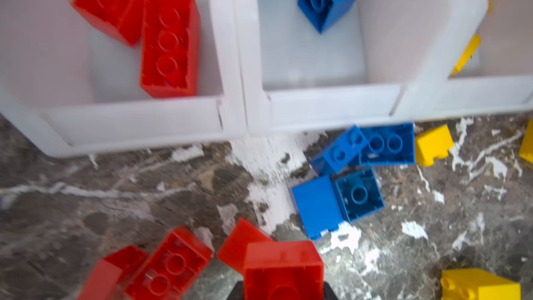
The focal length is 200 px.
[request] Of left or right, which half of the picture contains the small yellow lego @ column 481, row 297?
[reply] right
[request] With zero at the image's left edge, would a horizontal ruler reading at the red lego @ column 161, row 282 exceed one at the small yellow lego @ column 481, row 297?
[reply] no
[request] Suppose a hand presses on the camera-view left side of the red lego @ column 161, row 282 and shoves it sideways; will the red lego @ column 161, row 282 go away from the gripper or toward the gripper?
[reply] toward the gripper
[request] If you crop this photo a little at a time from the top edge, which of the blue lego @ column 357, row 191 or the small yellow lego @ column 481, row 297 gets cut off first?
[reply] the blue lego
